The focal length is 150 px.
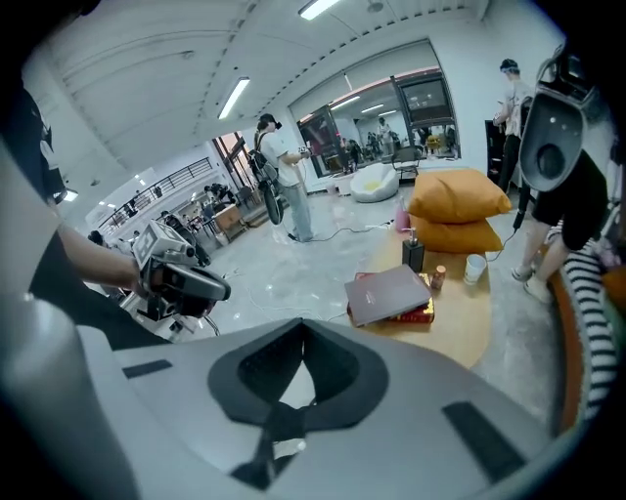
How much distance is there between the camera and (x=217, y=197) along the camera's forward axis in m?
3.875

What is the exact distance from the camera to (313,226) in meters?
2.409

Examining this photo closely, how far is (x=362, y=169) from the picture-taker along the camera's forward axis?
2.592m

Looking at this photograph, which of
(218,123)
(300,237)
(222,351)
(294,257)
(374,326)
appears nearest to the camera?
(222,351)

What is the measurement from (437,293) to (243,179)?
214.08 inches

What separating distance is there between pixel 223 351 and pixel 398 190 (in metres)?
3.020

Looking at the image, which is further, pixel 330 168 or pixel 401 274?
pixel 330 168

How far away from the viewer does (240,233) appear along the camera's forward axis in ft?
12.307

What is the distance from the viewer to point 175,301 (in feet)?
0.641

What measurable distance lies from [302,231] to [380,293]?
1.653 metres

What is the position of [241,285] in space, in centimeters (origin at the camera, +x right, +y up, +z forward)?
(-81.0, -45.3, 177.7)

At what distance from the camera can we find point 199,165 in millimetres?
3926

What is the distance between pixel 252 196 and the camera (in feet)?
15.037

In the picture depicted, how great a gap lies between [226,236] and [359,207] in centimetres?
315.1

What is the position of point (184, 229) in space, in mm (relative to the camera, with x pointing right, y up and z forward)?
(-2147, 380, 2206)

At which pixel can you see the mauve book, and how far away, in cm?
[388,292], 42.1 cm

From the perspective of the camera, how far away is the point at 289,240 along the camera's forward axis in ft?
7.599

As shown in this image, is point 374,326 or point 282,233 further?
point 282,233
